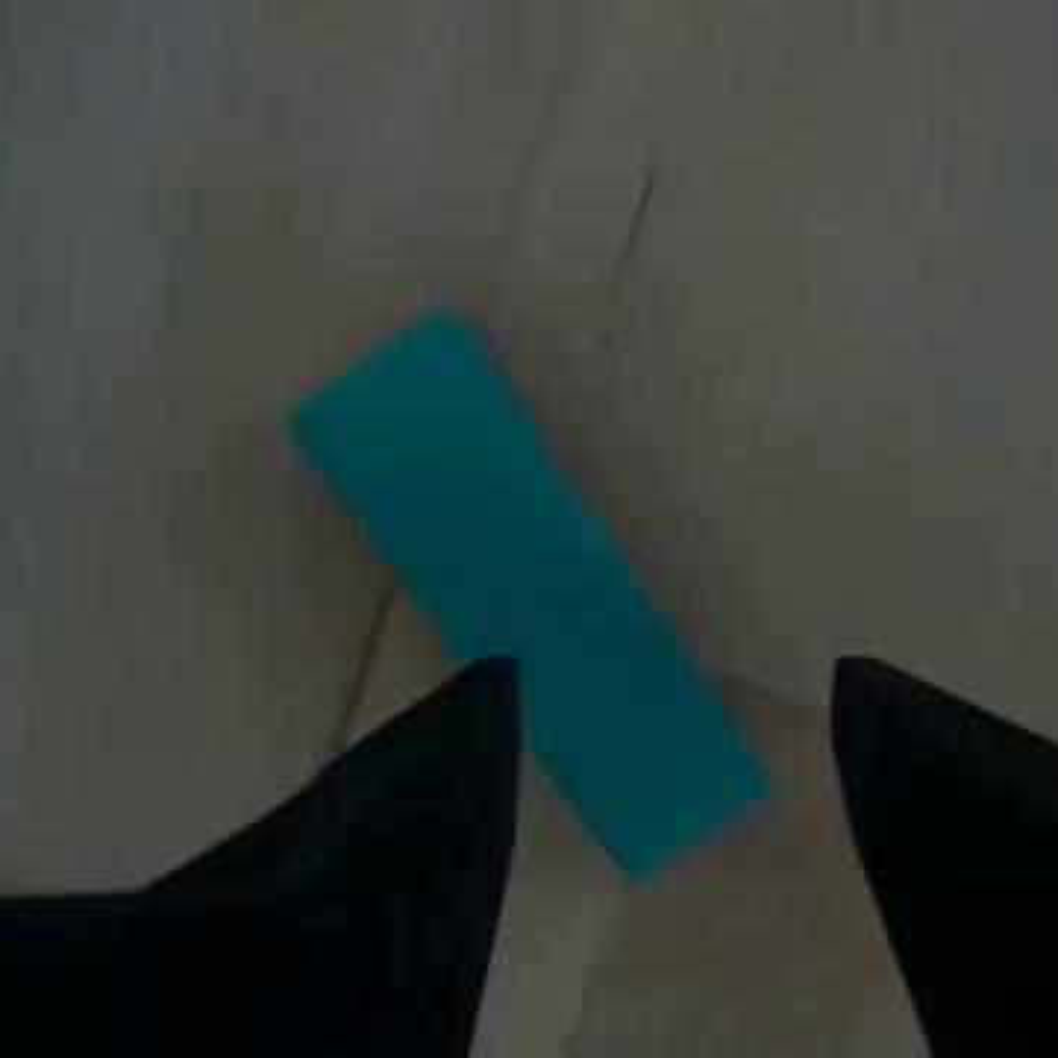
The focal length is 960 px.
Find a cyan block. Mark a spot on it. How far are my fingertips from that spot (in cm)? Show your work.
Where the fingertips would meet: pixel (683, 699), depth: about 10.9 cm
Cyan block: pixel (524, 589), depth: about 12.1 cm
Ahead = object depth - fingertip depth = 12.1 - 10.9 = 1.2 cm
Right of the fingertips: about -1.9 cm
Down from the fingertips: about -1.2 cm
Total distance = sqrt(ahead^2 + right^2 + down^2) = sqrt(1.2^2 + (-1.9)^2 + (-1.2)^2) = 2.5 cm
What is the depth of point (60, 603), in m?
0.131
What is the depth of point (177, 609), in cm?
13.2
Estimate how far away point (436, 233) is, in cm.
12.5
